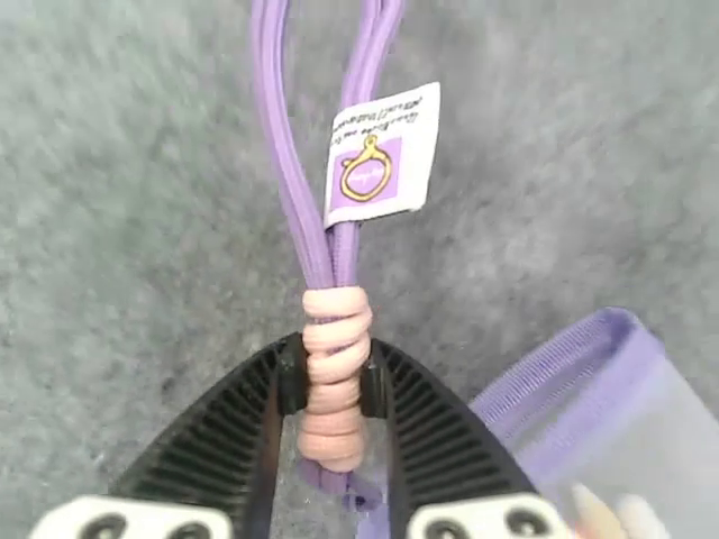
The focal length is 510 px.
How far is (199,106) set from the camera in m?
0.169

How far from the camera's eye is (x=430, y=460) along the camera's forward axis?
0.089 metres

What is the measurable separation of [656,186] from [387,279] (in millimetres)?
102

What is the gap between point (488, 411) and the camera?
163 mm

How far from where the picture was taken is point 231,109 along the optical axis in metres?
0.169

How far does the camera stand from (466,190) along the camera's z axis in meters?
0.176

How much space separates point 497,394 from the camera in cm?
16.6

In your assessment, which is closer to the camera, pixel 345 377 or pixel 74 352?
pixel 345 377

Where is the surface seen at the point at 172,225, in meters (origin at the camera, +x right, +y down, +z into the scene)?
(-0.065, -0.015, 0.168)

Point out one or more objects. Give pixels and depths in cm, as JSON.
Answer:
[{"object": "small white paper tag", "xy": [381, 152], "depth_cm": 11.4}]

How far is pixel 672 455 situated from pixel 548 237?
0.084 meters

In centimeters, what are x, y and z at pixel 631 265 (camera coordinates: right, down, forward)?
(9.3, -0.2, 18.1)

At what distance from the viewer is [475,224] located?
17.6cm

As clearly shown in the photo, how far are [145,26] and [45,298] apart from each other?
0.310ft

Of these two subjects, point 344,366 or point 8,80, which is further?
point 8,80

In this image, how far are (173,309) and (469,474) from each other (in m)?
0.118

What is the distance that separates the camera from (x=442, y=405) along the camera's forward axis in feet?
0.335
